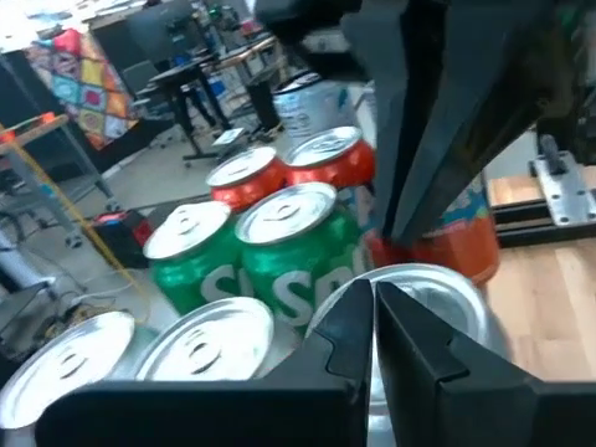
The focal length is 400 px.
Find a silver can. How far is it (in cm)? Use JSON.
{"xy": [226, 343], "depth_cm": 13.8}
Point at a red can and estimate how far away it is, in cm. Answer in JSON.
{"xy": [248, 178], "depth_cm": 27.6}
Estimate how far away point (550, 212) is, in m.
0.517
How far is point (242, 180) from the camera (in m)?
0.276
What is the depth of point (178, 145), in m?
5.000
